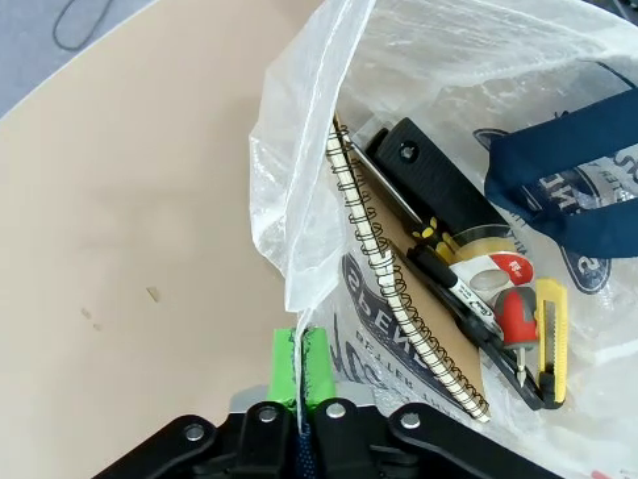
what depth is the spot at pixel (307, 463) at The depth is 3.9 inches.
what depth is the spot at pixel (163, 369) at The depth is 13.6 inches.
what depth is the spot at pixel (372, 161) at The depth is 10.0 inches.
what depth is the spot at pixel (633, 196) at The depth is 8.7 inches.
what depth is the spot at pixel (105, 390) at The depth is 13.4 inches.
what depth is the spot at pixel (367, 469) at The depth is 3.3 inches.
